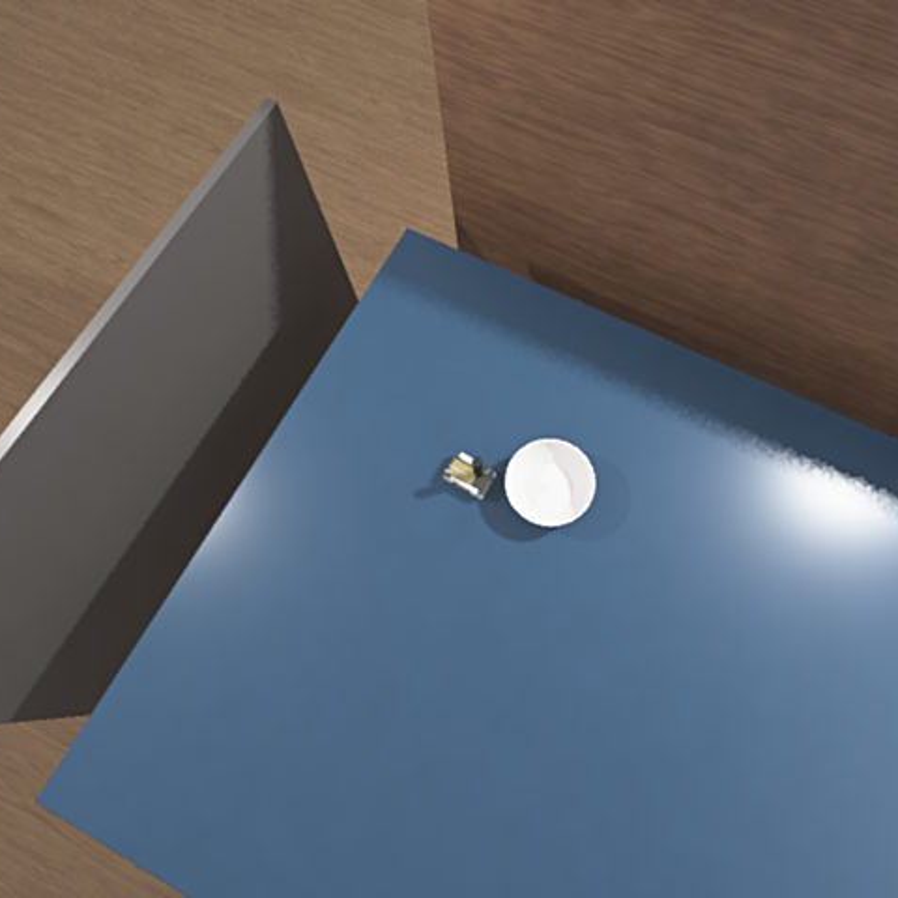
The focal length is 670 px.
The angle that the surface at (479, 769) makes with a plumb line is 90°.
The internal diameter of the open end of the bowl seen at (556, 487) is 0.125 m.
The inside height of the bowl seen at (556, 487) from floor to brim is 0.034 m.
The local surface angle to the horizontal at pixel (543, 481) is 0°.
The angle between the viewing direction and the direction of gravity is 19°.
